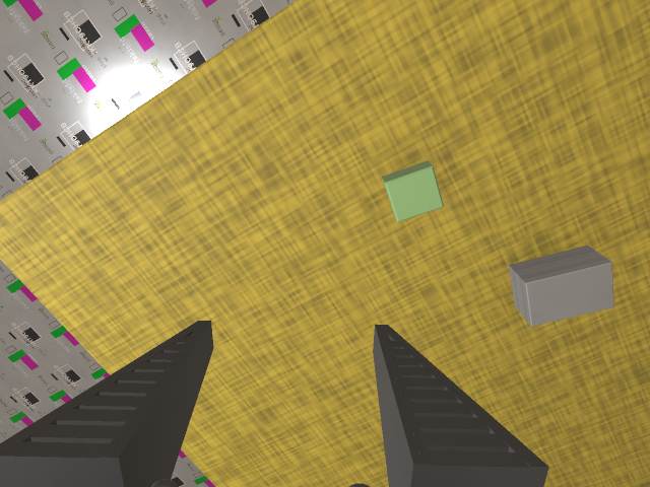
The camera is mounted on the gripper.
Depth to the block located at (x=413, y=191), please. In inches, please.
about 14.4 in
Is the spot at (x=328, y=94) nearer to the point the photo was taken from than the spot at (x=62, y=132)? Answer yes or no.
yes
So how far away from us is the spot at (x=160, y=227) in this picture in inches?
about 15.9 in
